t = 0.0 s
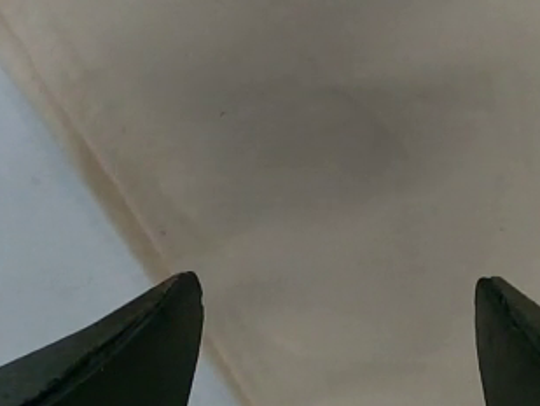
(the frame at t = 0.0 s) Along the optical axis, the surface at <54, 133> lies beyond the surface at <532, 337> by 3.7 inches.
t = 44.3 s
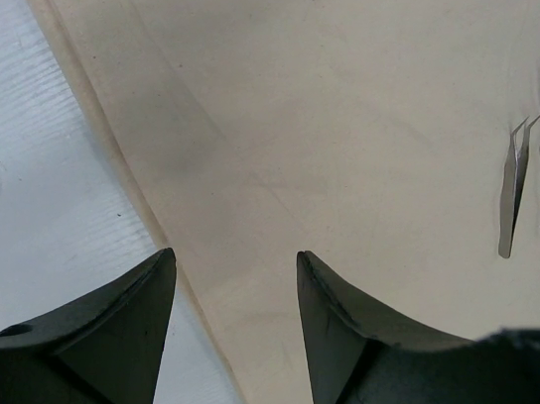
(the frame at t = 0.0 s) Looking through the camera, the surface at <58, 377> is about 3.6 inches away.
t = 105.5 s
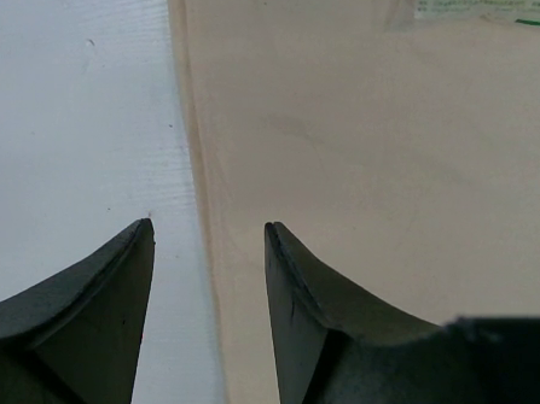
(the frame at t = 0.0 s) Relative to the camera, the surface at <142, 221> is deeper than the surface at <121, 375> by 4.0 inches.
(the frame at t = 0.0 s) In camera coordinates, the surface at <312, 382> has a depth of 8.9 inches.
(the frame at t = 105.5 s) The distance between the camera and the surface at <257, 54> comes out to 10.8 inches.
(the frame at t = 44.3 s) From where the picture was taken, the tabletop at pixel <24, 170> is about 8.0 inches away.
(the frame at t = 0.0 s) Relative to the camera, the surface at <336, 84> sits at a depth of 7.4 inches.
